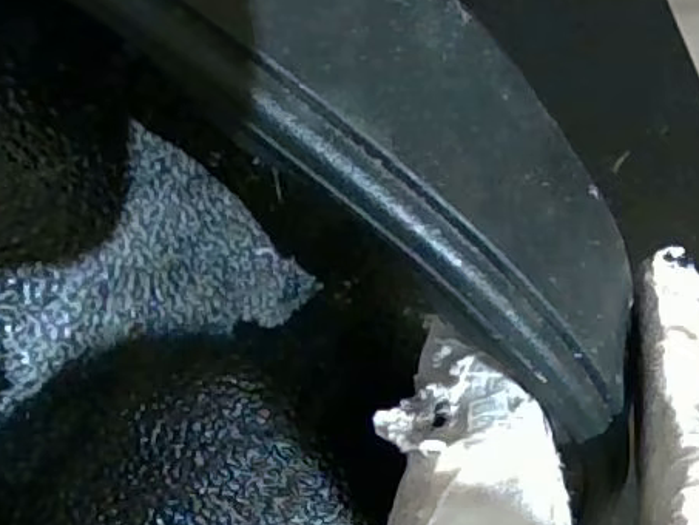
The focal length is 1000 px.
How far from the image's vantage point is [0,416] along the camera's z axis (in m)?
0.11

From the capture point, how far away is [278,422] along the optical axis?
12.6 cm

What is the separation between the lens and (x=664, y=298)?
11.6cm

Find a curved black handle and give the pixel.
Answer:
(437, 179)

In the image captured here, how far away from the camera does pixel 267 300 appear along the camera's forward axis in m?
0.12

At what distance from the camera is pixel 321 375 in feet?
0.42

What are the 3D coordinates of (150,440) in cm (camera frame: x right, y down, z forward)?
(-2.3, 2.1, 12.0)

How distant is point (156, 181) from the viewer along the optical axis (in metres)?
0.12

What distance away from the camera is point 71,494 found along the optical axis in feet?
0.38

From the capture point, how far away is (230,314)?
12.1cm

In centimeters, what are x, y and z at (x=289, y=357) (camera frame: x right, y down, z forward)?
(-0.7, 1.2, 12.5)
